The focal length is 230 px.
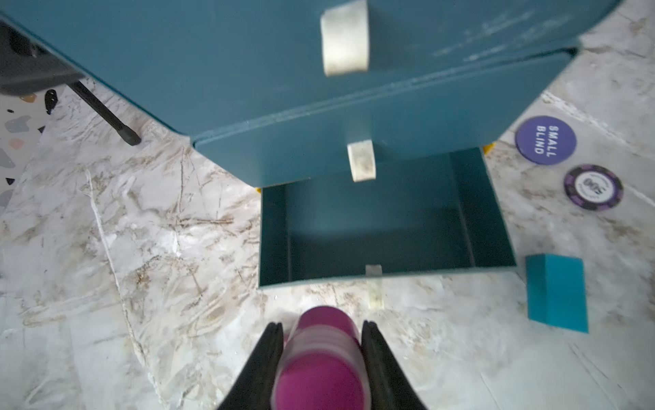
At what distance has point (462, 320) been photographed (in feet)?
0.668

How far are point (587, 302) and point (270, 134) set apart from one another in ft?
0.908

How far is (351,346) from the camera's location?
0.254 feet

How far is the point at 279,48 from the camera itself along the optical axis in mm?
81

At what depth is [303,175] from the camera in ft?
0.584

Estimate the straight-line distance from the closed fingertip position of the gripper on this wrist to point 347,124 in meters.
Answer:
0.096

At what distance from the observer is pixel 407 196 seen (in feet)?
0.786

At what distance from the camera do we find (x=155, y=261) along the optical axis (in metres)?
0.293

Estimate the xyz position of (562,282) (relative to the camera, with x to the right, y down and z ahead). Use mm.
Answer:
(184, 56, 175)

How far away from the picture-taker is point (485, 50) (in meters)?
0.090

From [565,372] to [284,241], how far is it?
257 mm

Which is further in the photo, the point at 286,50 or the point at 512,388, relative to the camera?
the point at 512,388

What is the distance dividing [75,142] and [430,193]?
564 millimetres

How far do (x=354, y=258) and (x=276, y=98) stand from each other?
0.173 m

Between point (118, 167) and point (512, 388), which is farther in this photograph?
point (118, 167)

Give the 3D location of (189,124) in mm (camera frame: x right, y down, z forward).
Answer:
(-66, -36, 113)

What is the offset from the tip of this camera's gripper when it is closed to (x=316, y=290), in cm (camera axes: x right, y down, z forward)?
(-0.7, 3.4, 14.4)

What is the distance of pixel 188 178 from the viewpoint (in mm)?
315

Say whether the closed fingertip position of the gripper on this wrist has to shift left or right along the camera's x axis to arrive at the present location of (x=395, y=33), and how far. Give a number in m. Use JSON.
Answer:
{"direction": "right", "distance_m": 0.025}

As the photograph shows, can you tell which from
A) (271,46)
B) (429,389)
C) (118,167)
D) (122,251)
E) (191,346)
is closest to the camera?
(271,46)

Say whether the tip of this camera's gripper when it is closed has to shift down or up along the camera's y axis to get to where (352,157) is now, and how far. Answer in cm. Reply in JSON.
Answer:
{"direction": "up", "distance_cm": 7.6}

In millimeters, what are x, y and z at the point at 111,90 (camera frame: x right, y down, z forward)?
(-83, -41, 89)

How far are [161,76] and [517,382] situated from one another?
0.299 metres

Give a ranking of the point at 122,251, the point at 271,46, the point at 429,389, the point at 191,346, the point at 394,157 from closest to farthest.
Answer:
the point at 271,46 → the point at 394,157 → the point at 429,389 → the point at 191,346 → the point at 122,251

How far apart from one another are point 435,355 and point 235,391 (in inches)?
7.95

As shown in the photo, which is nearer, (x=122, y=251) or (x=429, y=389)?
(x=429, y=389)

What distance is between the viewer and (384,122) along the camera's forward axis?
0.125m
